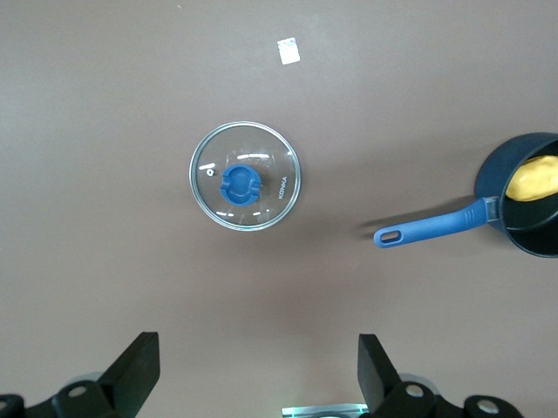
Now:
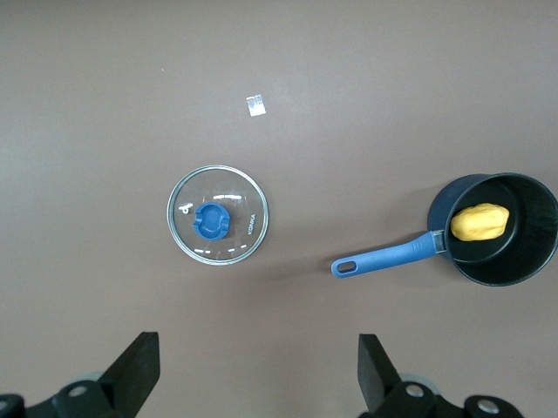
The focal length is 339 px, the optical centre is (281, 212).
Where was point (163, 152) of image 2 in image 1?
[183, 106]
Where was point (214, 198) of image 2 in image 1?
[239, 157]
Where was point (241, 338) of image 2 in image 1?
[269, 304]
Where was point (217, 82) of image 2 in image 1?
[244, 22]
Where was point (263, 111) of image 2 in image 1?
[297, 58]
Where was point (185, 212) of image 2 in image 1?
[209, 174]
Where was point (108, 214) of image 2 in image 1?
[125, 176]
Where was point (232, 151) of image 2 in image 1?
[261, 104]
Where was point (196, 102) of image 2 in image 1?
[220, 46]
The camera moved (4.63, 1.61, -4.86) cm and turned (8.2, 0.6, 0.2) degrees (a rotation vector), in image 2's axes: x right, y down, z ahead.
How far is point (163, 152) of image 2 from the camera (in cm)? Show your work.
In image 1: (183, 106)
Lens distortion: small
With the camera's turn undone = (183, 106) rotated by (-8.2, -0.6, -0.2) degrees = (182, 157)
Shift in x = 182 - 163 = 19 px
Pixels from centre = 182 - 281 = -99 px
Depth = (focal length × move right - pixels from centre × move ahead) / shift = (339 × 4.63 - (-99) × (-4.86)) / 19 = (1569.57 - 481.14) / 19 = 1088.43 / 19 = 57.3 cm
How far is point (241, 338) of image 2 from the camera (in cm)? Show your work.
In image 1: (269, 304)
Lens distortion: small
With the camera's turn undone = (269, 304) rotated by (-8.2, -0.6, -0.2) degrees = (265, 359)
Shift in x = 265 - 241 = 24 px
Pixels from centre = 265 - 281 = -16 px
Depth = (focal length × move right - pixels from centre × move ahead) / shift = (339 × 4.63 - (-16) × (-4.86)) / 24 = (1569.57 - 77.76) / 24 = 1491.81 / 24 = 62.2 cm
